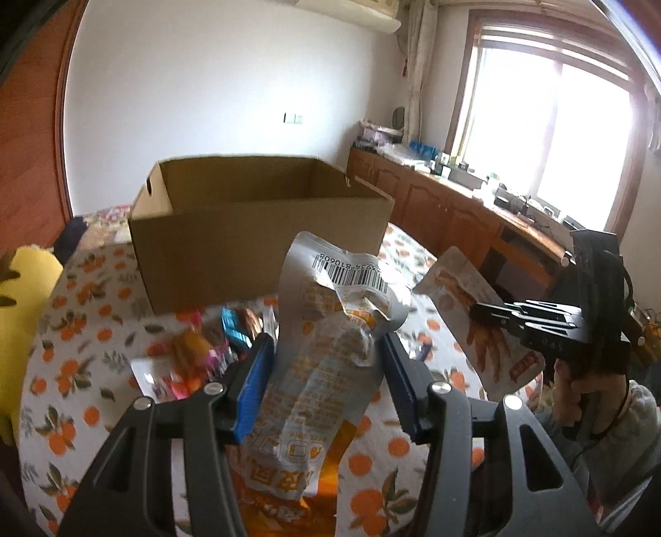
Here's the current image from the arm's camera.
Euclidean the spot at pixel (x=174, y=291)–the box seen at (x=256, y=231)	11.1 cm
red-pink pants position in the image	not visible
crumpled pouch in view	1
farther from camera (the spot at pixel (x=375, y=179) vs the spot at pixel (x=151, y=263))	the spot at pixel (x=375, y=179)
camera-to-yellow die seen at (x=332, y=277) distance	not in this picture
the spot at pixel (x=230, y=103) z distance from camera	148.6 cm
